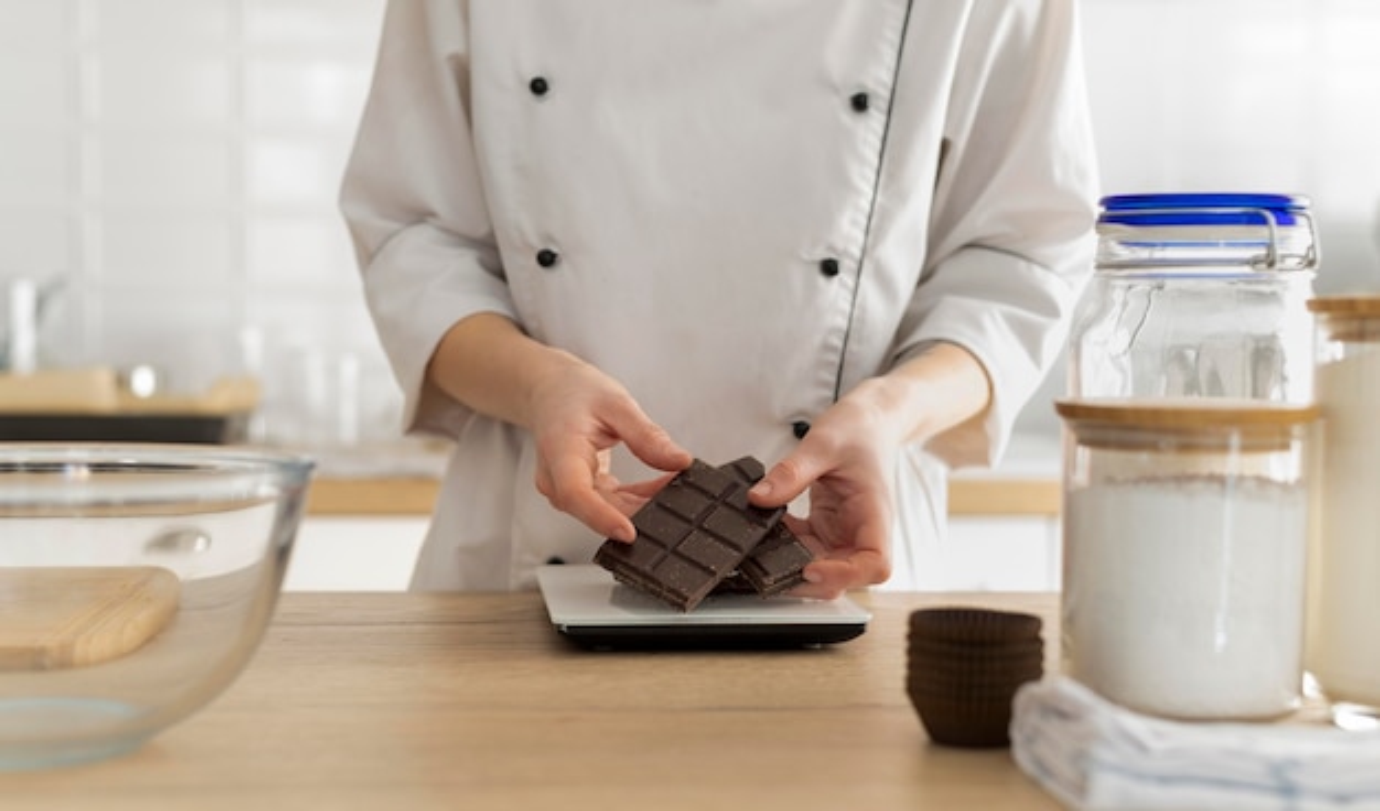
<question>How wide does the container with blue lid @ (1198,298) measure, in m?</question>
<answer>around 0.13 metres</answer>
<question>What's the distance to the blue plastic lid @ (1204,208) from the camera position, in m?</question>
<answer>around 1.28 metres</answer>
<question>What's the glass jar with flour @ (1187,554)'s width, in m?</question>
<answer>around 0.10 metres</answer>
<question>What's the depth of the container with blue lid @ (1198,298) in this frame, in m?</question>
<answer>around 1.30 metres</answer>
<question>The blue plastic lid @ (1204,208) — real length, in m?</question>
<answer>around 0.10 metres</answer>
